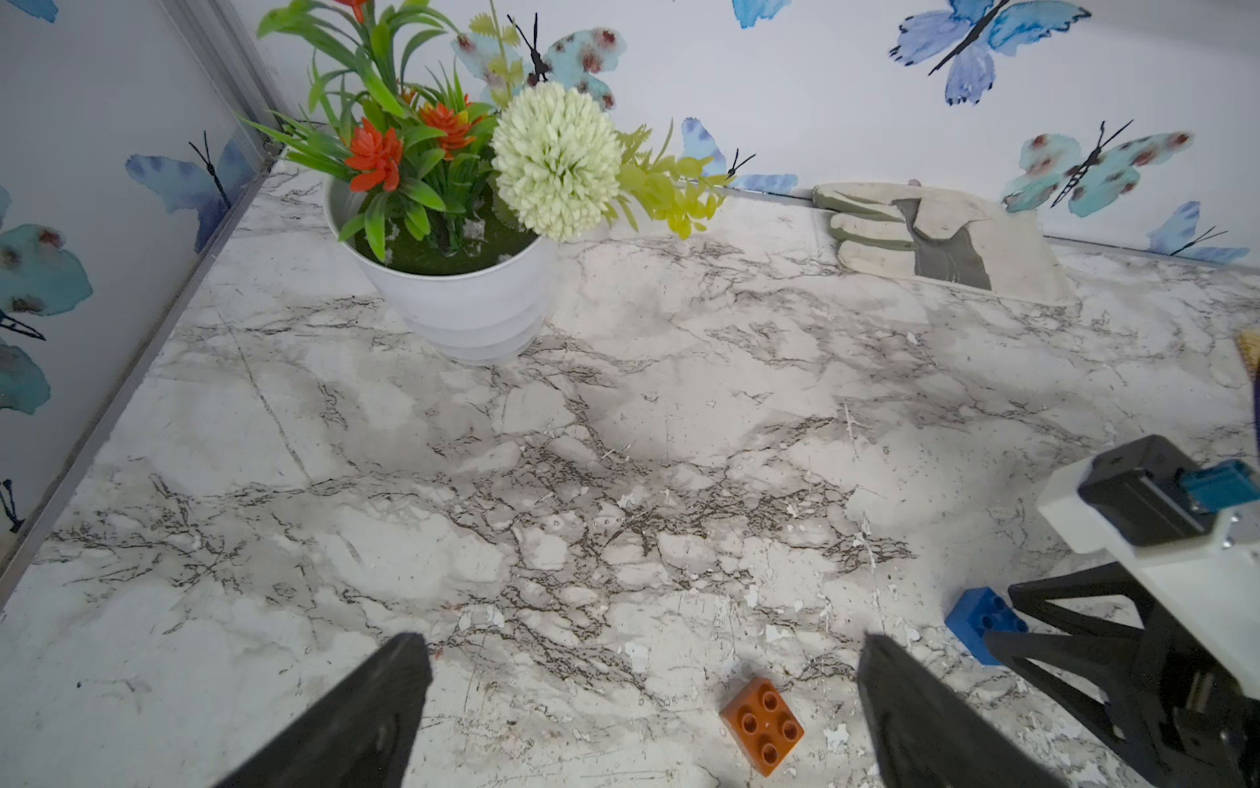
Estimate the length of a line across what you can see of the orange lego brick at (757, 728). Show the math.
Physical size ≈ 3.3 cm
Opposite edges: (738, 742), (789, 708)
Size in the image = sqrt((789 - 738)^2 + (742 - 708)^2) = 61 px
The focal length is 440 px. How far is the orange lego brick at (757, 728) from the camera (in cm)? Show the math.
Depth = focal length * physical size / size in the image = 440 * 3.3 / 61 = 23.8 cm
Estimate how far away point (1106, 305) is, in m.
0.44
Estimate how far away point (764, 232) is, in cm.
43.3
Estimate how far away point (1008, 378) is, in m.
0.39
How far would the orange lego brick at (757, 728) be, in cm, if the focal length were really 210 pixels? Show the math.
Depth = focal length * physical size / size in the image = 210 * 3.3 / 61 = 11.4 cm
